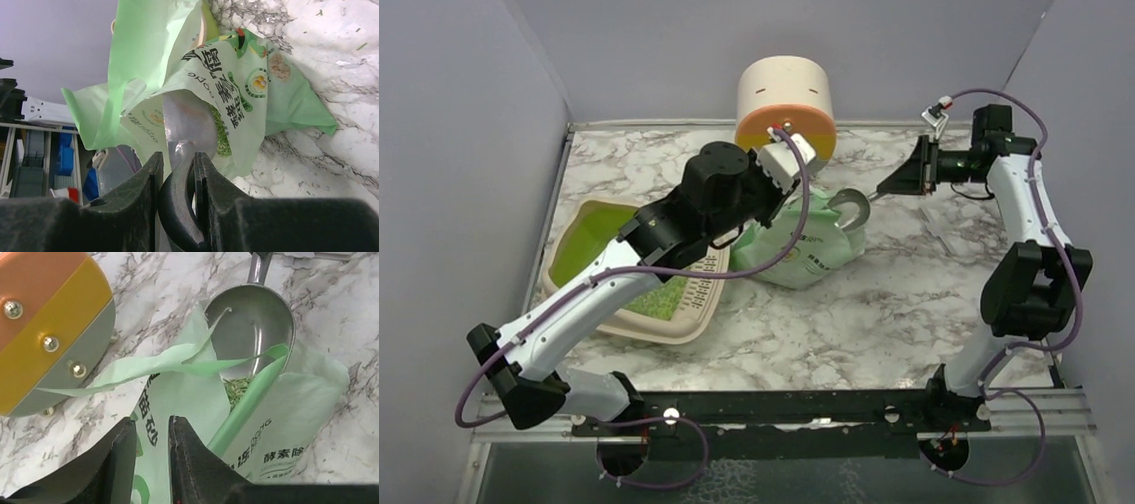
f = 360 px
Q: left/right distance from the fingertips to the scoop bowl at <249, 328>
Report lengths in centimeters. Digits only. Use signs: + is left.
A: -7.9
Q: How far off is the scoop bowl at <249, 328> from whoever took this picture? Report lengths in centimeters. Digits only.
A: 32.0
